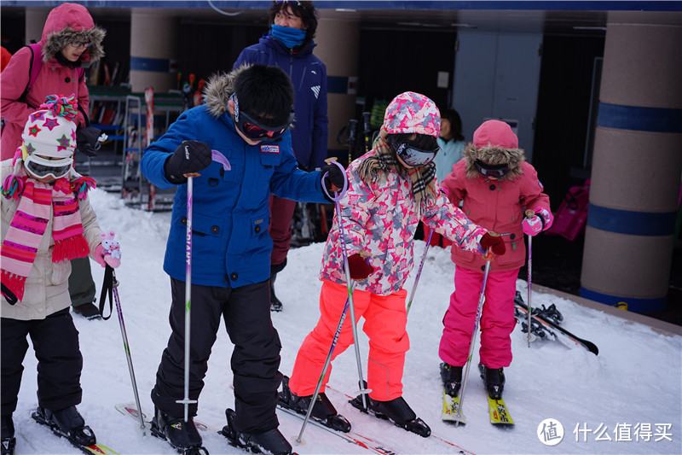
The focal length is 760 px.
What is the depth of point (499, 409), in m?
3.955
